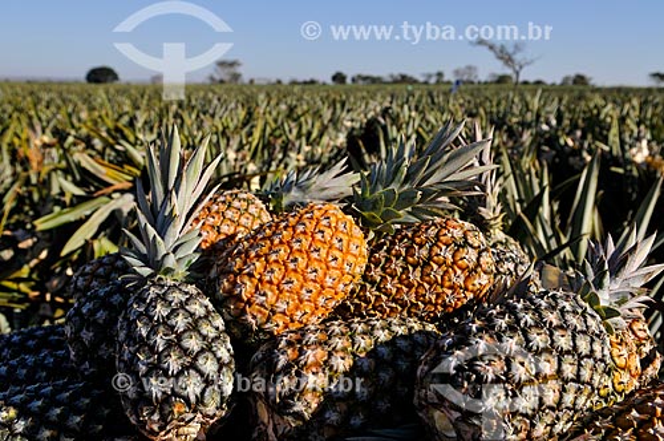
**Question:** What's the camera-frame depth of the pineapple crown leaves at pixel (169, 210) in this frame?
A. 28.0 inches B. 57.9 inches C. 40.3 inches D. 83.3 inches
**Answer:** C

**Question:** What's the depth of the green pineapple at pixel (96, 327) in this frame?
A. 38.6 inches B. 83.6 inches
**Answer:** A

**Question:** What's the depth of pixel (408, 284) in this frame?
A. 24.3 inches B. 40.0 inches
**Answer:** B

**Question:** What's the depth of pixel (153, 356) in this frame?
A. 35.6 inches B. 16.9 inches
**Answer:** A

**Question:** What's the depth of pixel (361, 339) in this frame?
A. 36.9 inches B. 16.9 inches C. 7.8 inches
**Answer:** A

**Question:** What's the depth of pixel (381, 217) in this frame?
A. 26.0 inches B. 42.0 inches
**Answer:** B

